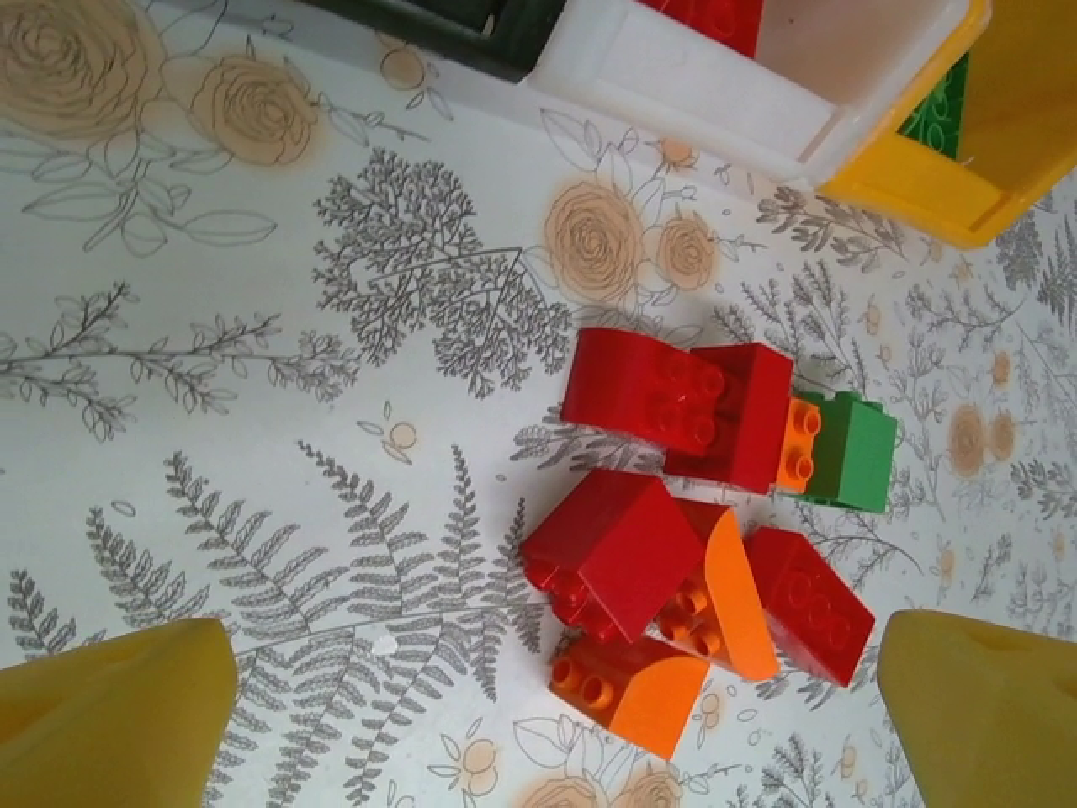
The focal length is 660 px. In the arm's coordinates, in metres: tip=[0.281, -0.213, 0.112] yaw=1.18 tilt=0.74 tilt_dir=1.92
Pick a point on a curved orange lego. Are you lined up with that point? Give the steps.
Curved orange lego: at (636, 689)
Spot straight below the gripper: (350, 544)
Offset right in the image ≈ 0.072 m
Offset up in the image ≈ -0.045 m
Image right, in the arm's axes = (cos(yaw), sin(yaw)) = (cos(1.18), sin(1.18)) = (0.381, 0.925)
Image up, in the arm's axes = (-sin(yaw), cos(yaw)) = (-0.925, 0.381)
Move = offset right × image right + offset up × image up = 0.072 × (0.381, 0.925) + (-0.045) × (-0.925, 0.381) = (0.069, 0.049) m
Target = tip + move = (0.281, -0.213) + (0.069, 0.049) = (0.350, -0.164) m
Length of the move = √(0.069² + 0.049²) = 0.085 m
Lined up (within 0.02 m)? 0.085 ≥ 0.02, so no
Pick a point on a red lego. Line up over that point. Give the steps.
Red lego: at (820, 623)
Spot straight below the gripper: (350, 544)
Offset right in the image ≈ 0.168 m
Offset up in the image ≈ -0.045 m
Image right, in the arm's axes = (cos(yaw), sin(yaw)) = (cos(1.18), sin(1.18)) = (0.381, 0.925)
Image up, in the arm's axes = (-sin(yaw), cos(yaw)) = (-0.925, 0.381)
Move = offset right × image right + offset up × image up = 0.168 × (0.381, 0.925) + (-0.045) × (-0.925, 0.381) = (0.106, 0.138) m
Target = tip + move = (0.281, -0.213) + (0.106, 0.138) = (0.387, -0.075) m
Length of the move = √(0.106² + 0.138²) = 0.174 m
Lined up before the move (within 0.02 m)? 0.174 ≥ 0.02, so no
